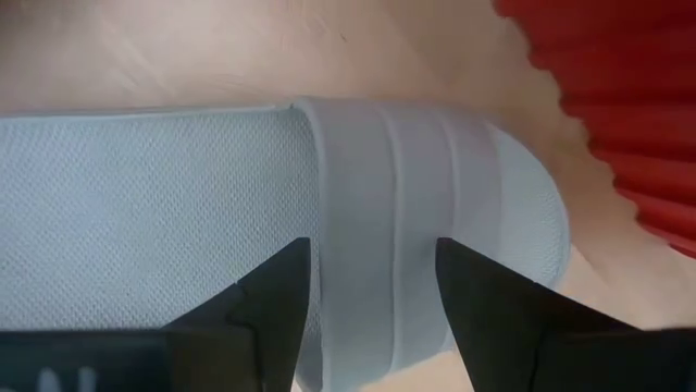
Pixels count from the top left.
Question: Could you estimate how far the point at <87, 28> is from the camera, in inches? Format: JSON
Answer: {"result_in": 5.3}

Question: Estimate depth: the point at <321, 23>. I need it in inches. Format: JSON
Answer: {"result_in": 6.1}

Question: What's the z-distance of the point at <206, 90> from the camera, in inches? Format: JSON
Answer: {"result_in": 5.9}

Question: So how far away from us is the point at <622, 143> in this picture, in inches? Format: JSON
Answer: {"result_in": 7.2}

Question: How much distance separates the camera from the point at <372, 264>, in inches? Format: JSON
Answer: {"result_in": 4.8}

Question: distance from camera to the point at <129, 81>, in inches? Format: JSON
Answer: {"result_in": 5.6}

